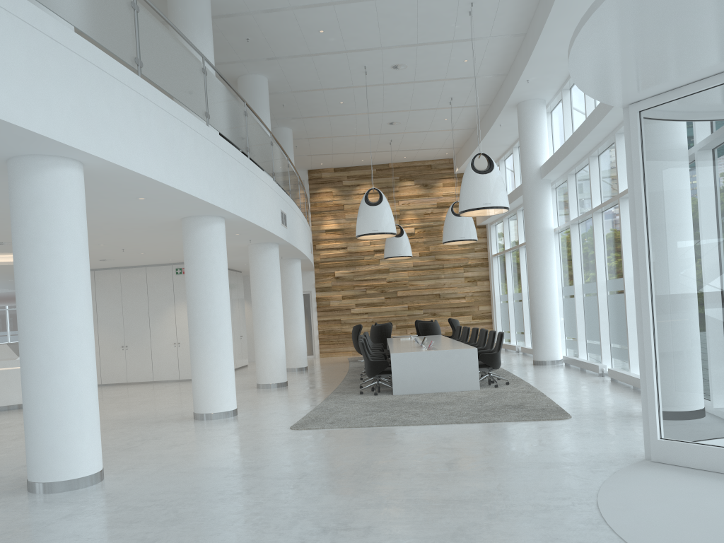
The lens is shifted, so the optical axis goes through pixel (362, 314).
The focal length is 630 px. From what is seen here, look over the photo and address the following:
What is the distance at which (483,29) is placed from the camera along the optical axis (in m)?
11.9

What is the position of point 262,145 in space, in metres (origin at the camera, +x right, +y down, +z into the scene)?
(-1.86, -3.18, 11.76)

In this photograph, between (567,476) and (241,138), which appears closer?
(567,476)

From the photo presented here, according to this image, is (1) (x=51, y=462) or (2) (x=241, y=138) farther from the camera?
(2) (x=241, y=138)

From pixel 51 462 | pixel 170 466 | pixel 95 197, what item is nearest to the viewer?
pixel 51 462

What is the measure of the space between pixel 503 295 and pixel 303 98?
9.79 metres

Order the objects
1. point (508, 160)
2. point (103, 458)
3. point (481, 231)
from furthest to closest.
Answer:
point (481, 231) → point (508, 160) → point (103, 458)

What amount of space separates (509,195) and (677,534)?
14900mm

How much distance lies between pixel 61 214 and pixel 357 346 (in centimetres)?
1360

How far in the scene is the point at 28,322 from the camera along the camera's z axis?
226 inches

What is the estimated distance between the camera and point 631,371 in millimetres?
10564

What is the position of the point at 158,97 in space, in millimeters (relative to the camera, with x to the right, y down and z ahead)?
(-2343, -2493, 7202)

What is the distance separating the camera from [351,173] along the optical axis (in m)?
22.2

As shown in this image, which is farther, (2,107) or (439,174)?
(439,174)

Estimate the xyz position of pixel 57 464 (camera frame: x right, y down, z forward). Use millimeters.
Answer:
(-2786, 1366, 5738)

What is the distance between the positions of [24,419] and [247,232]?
6346 millimetres

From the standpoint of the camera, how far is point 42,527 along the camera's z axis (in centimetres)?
474

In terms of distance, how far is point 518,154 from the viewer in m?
18.5

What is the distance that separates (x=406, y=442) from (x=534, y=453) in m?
1.46

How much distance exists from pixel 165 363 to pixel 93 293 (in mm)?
2677

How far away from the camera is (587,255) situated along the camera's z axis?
1323 cm

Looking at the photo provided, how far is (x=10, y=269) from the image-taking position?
607 inches

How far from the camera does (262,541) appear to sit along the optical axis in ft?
13.6
